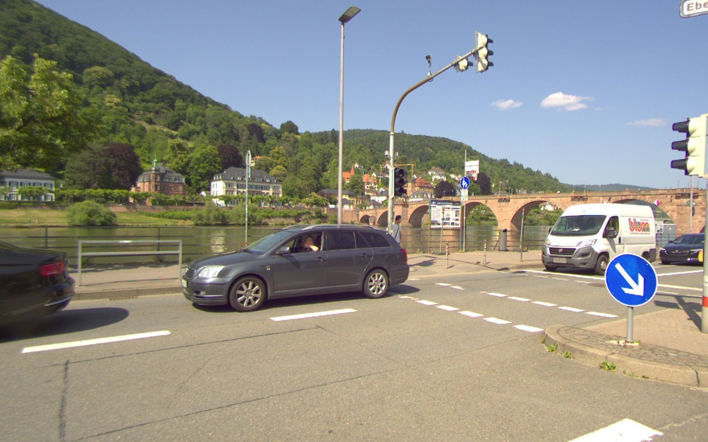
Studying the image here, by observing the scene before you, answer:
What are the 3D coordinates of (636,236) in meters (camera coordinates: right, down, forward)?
(10.51, 0.54, 14.79)

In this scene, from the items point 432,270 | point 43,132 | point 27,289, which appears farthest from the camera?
point 432,270

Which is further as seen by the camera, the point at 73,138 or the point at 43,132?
the point at 73,138

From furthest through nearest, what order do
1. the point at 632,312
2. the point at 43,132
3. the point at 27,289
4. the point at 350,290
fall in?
1. the point at 43,132
2. the point at 350,290
3. the point at 632,312
4. the point at 27,289

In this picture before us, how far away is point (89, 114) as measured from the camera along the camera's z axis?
10.9m

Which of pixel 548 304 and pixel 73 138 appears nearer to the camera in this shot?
pixel 548 304

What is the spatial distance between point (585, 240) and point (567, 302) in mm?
6574

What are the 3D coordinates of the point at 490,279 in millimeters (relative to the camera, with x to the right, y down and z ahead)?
(3681, 1522, 10948)

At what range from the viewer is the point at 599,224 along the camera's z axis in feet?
44.4

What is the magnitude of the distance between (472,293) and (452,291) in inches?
16.7

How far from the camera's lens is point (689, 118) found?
5.96m

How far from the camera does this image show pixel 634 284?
4.59 metres

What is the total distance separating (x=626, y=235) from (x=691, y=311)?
8.47 m

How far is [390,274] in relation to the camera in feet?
29.3

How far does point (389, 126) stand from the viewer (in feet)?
43.1

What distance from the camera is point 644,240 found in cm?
1513

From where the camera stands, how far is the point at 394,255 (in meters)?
8.85

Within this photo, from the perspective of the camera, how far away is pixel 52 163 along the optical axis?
438 inches

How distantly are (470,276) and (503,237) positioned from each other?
10287 millimetres

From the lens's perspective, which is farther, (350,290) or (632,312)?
(350,290)

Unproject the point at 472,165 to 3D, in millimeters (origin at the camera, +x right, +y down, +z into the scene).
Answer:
(5645, -2528, 19323)

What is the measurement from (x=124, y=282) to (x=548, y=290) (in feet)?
31.1

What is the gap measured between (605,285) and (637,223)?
1252 centimetres
